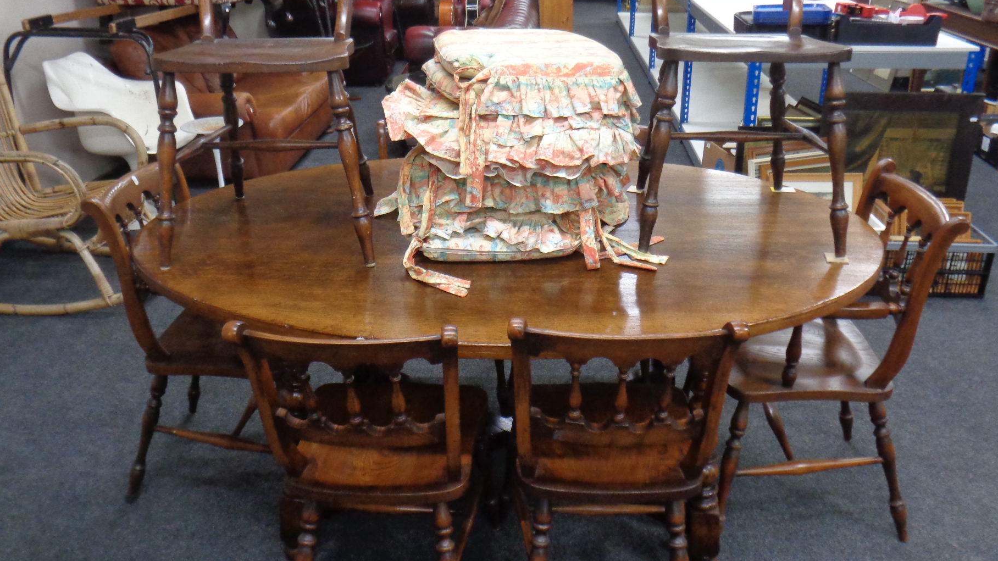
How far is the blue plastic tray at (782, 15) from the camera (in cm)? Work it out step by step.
Edge pixels: (752, 13), (832, 13)
Physical span ≈ 34.1 cm
Span in the image = 832 − 752 = 80 px
Focal length ≈ 750 px
Depth = focal length × physical span / span in the image = 750 × 34.1 / 80 = 319.7 cm
